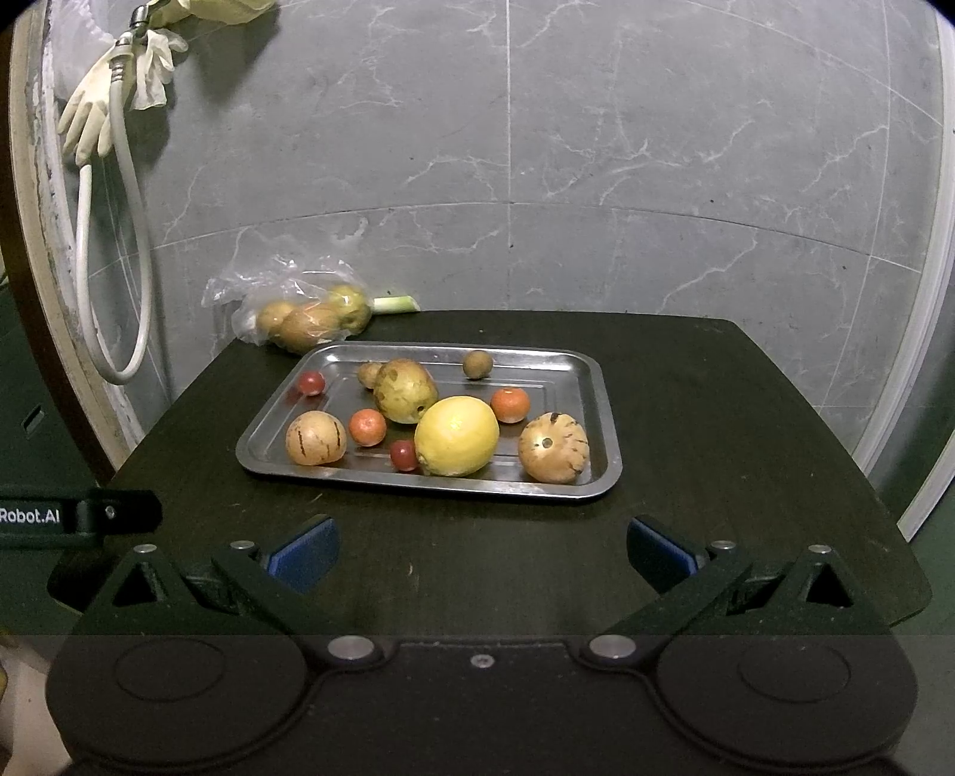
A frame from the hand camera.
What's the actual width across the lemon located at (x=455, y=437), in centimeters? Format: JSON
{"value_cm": 6.0}
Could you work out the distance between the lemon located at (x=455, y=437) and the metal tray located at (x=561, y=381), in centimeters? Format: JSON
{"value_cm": 17.5}
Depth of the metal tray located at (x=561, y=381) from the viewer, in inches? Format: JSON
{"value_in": 17.5}
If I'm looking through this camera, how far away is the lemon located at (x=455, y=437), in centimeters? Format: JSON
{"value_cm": 30.7}
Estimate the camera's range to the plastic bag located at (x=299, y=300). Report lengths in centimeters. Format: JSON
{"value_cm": 49.4}
